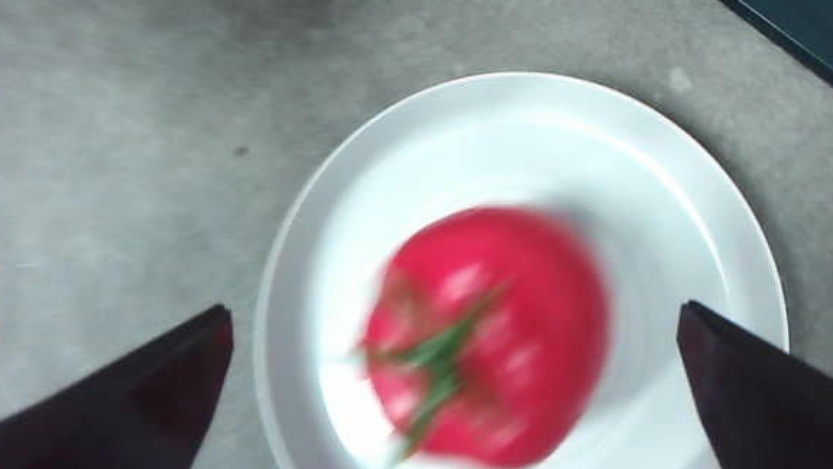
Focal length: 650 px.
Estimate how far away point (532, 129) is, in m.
0.26
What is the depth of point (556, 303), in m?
0.18
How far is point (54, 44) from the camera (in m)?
0.33
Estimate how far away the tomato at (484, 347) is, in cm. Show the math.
True size ≈ 7.2 cm
Edge pixels: (471, 459), (501, 207)
Apparent size = sqrt((501 - 471)^2 + (459 - 207)^2) = 254 px
Distance from the camera = focal length * true size / apparent size = 650 * 7.2 / 254 = 18.4 cm
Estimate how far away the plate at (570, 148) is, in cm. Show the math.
True size ≈ 18.6 cm
Edge pixels: (261, 294), (781, 294)
Apparent size = 781 - 261 = 520 px
Distance from the camera = focal length * true size / apparent size = 650 * 18.6 / 520 = 23.3 cm
